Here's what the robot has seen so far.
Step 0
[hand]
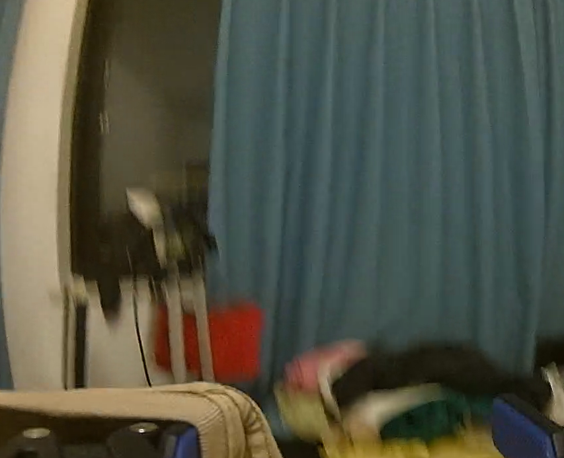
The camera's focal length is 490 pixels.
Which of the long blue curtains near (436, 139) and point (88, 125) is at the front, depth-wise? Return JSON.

{"result": "long blue curtains near (436, 139)"}

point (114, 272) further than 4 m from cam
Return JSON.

{"result": false}

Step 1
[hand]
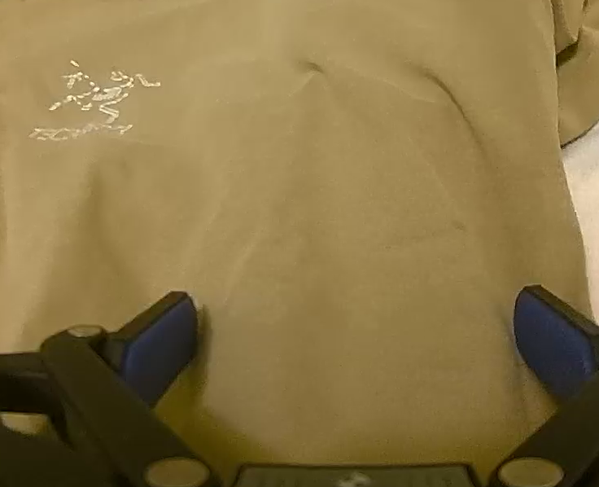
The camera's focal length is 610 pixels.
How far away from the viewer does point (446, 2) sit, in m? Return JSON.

{"result_m": 0.19}

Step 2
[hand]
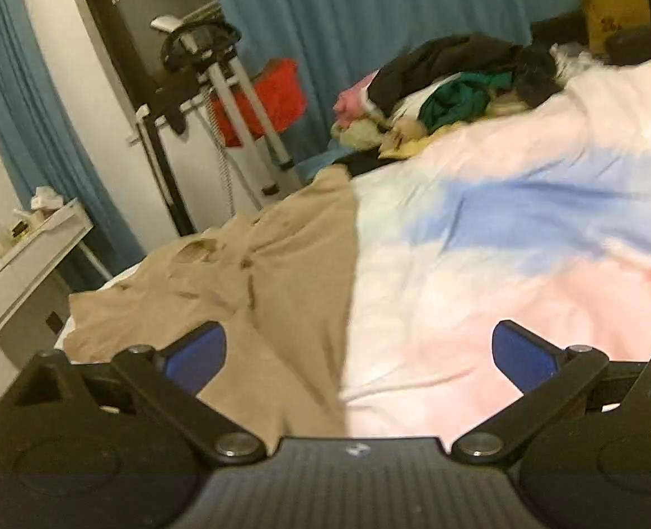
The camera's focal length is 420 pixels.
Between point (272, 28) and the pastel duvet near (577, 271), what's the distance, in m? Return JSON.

{"result_m": 1.45}

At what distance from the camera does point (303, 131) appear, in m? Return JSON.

{"result_m": 1.53}

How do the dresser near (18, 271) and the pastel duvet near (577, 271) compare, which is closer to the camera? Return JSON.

{"result": "pastel duvet"}

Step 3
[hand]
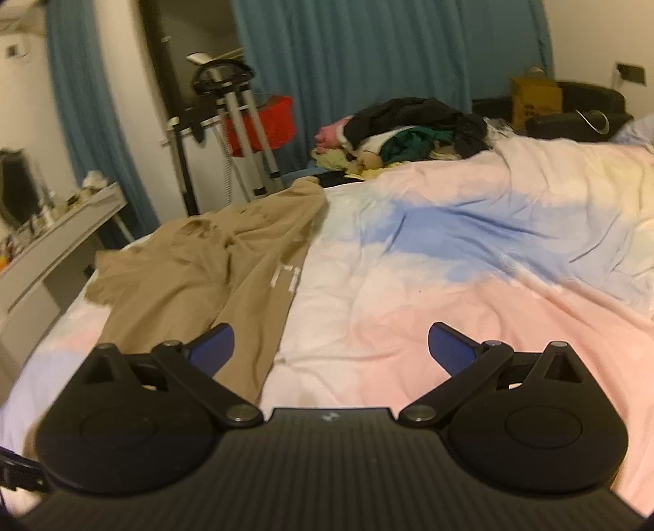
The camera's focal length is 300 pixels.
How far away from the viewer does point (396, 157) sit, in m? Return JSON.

{"result_m": 1.09}

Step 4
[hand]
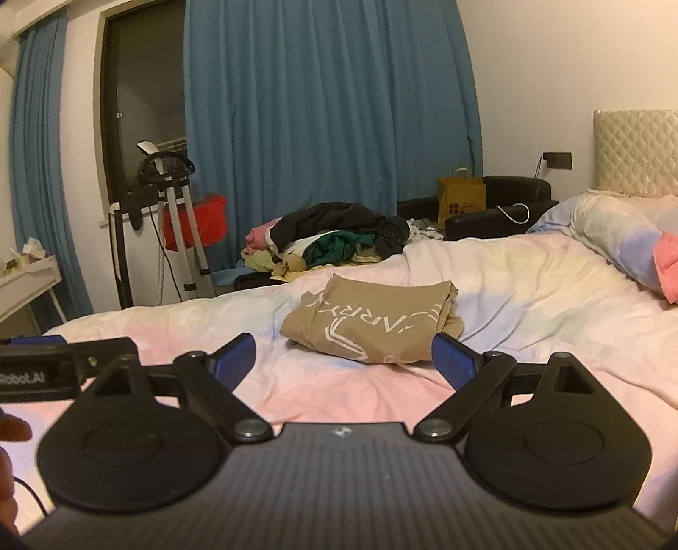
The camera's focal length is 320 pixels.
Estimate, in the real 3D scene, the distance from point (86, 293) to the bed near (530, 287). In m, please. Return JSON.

{"result_m": 2.30}

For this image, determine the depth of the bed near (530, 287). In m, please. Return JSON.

{"result_m": 0.53}

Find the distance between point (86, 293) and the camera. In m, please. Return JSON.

{"result_m": 1.56}

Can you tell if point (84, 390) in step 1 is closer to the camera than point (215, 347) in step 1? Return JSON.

{"result": true}

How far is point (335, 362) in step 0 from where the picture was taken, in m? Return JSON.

{"result_m": 1.36}

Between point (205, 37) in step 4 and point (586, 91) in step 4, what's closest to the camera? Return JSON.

{"result": "point (586, 91) in step 4"}

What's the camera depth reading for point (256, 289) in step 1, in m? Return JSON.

{"result_m": 0.16}

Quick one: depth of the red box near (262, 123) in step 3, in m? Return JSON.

{"result_m": 1.12}

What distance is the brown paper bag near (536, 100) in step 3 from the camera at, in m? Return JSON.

{"result_m": 1.12}

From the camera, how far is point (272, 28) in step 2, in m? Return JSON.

{"result_m": 1.38}

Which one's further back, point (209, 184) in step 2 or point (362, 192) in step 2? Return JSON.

{"result": "point (209, 184) in step 2"}

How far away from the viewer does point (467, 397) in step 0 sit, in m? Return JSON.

{"result_m": 1.12}

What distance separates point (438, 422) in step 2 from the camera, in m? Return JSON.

{"result_m": 0.26}

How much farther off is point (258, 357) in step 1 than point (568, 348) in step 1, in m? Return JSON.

{"result_m": 0.05}

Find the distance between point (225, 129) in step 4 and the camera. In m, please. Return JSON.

{"result_m": 1.44}

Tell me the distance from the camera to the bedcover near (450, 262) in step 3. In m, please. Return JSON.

{"result_m": 0.34}

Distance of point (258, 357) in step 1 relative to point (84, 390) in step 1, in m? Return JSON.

{"result_m": 0.07}

